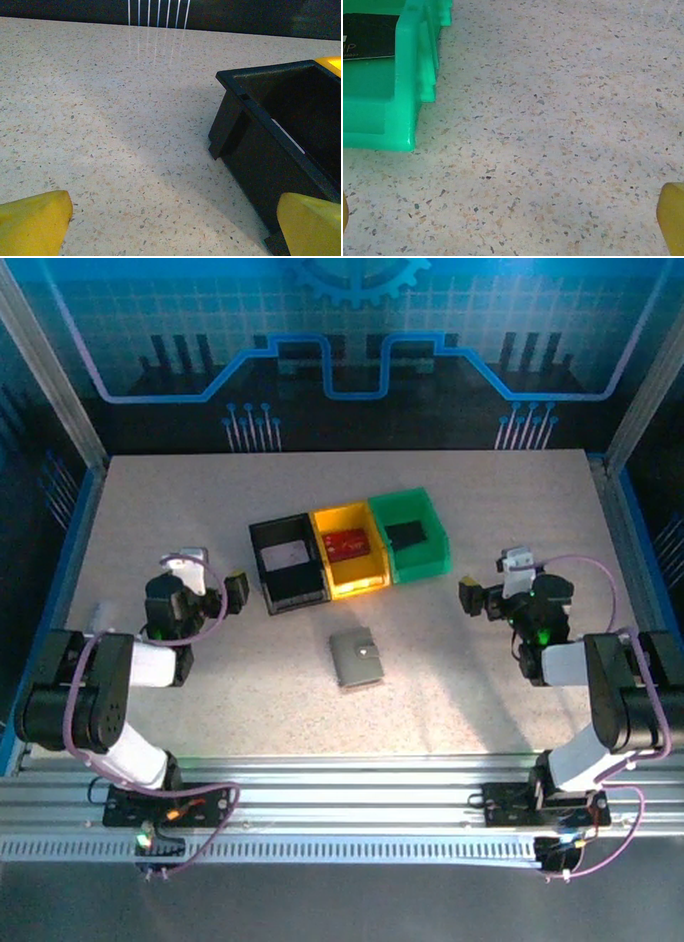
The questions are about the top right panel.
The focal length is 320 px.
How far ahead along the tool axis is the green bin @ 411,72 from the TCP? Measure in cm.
8 cm
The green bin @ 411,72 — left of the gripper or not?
Yes
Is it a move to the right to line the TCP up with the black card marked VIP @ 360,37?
No
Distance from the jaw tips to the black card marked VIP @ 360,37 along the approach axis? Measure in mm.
181 mm
